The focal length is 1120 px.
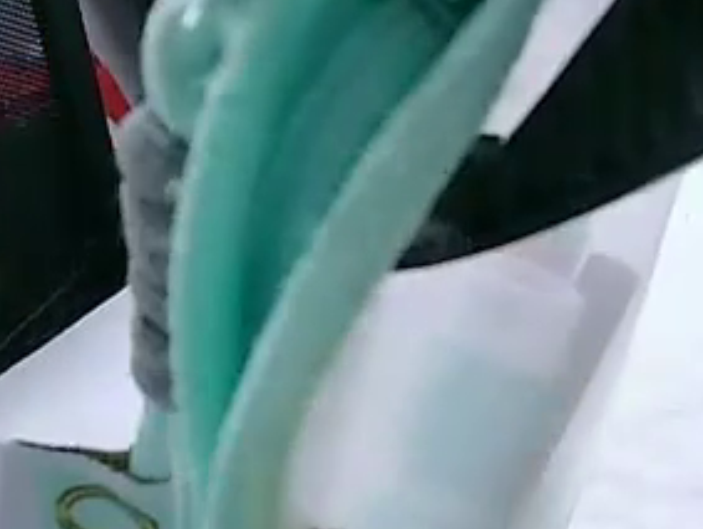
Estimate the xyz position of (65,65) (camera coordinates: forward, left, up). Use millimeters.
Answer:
(715, 181, 125)

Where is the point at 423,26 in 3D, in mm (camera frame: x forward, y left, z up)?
(111, -7, 23)

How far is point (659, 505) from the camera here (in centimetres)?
37.6

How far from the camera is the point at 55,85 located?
0.716m

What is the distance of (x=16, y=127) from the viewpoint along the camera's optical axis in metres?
0.711

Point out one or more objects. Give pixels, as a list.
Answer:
- white label tag [83, 527]

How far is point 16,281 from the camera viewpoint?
0.760 metres

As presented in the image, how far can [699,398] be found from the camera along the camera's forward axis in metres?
0.413

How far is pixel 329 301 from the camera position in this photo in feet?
0.352

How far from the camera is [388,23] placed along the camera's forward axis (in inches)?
4.40

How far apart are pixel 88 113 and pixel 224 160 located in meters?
0.661

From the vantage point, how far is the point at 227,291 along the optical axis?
11.5 cm
